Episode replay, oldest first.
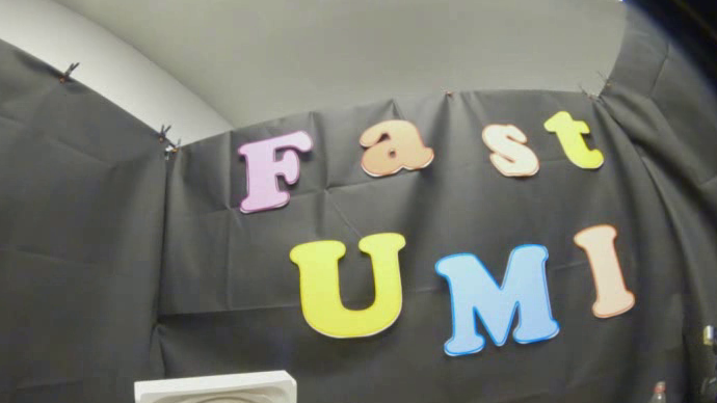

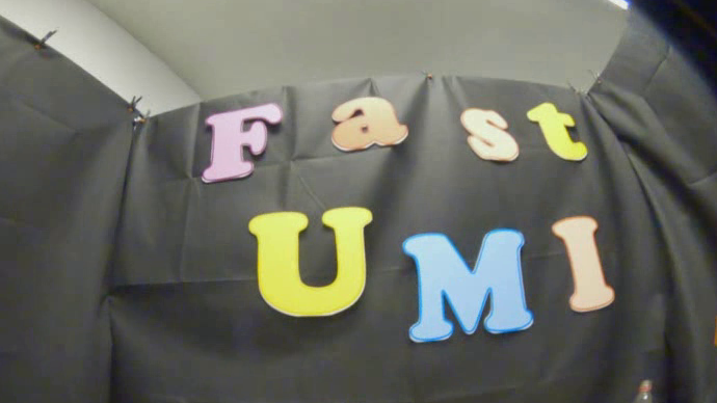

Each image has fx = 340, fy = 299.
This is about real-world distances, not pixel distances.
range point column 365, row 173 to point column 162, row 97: 2.293 metres
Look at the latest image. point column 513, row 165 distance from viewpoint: 0.946 metres
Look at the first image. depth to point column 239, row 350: 0.882 metres
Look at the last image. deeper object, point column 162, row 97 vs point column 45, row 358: Point column 162, row 97
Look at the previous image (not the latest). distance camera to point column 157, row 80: 2.281 metres
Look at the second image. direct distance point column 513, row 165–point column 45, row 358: 1.517 metres
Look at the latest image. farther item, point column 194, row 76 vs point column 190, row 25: Point column 194, row 76
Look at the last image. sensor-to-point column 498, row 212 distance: 0.879 metres
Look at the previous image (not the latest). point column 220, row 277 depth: 1.027 metres
